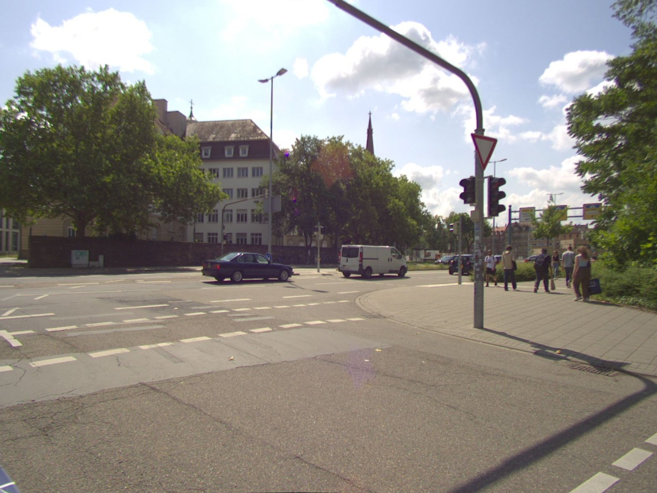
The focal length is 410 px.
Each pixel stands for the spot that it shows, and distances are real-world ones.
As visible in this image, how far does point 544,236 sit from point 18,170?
124 ft

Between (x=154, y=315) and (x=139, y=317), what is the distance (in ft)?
1.57

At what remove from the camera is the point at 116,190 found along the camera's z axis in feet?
94.4

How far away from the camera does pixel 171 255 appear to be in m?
37.5

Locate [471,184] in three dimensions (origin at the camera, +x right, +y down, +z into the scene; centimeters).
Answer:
(299, -127, 888)

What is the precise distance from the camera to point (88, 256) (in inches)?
1246

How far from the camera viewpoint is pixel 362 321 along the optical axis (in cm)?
1090

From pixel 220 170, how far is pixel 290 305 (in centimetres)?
5197

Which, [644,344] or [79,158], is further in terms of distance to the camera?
[79,158]

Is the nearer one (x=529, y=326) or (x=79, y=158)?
(x=529, y=326)

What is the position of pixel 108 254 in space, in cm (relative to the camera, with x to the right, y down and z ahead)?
(-1834, 62, 3285)

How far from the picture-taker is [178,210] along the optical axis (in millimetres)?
33854

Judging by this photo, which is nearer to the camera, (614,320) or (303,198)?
(614,320)

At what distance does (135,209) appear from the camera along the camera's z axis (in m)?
29.2

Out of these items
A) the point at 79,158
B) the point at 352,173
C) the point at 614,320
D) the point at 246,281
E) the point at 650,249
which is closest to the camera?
the point at 614,320

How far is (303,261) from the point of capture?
5390 cm

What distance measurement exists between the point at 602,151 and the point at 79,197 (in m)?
30.9

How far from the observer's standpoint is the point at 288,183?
51.7 m

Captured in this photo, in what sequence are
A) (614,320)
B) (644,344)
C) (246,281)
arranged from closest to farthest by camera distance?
(644,344), (614,320), (246,281)

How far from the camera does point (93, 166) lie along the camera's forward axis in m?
30.2

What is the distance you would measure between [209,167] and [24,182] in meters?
36.1

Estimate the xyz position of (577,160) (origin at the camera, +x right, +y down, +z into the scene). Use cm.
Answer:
(1389, -466, 2401)

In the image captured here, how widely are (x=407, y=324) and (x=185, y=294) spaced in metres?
9.34
